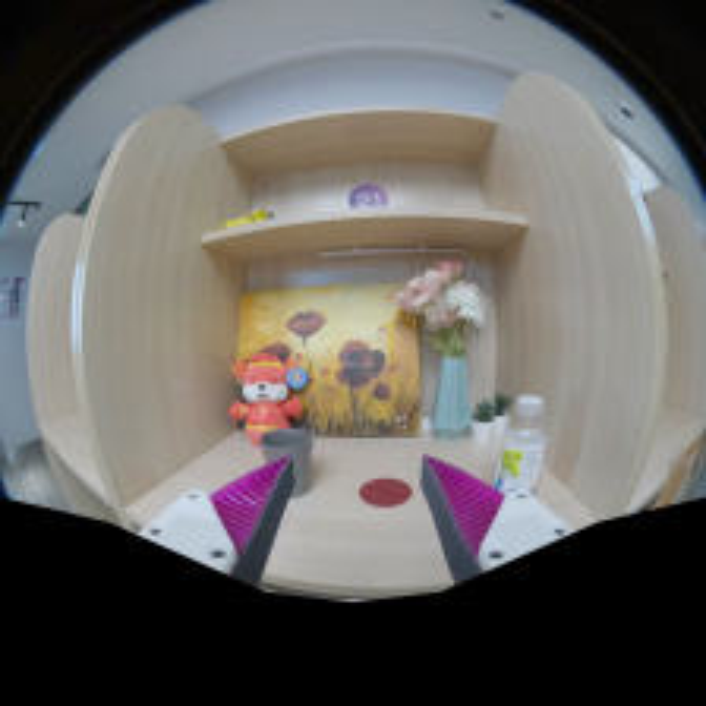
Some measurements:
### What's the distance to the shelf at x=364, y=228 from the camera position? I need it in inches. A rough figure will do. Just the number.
23

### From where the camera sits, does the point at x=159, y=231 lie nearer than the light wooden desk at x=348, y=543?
No

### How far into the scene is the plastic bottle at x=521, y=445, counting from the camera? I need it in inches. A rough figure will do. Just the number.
12

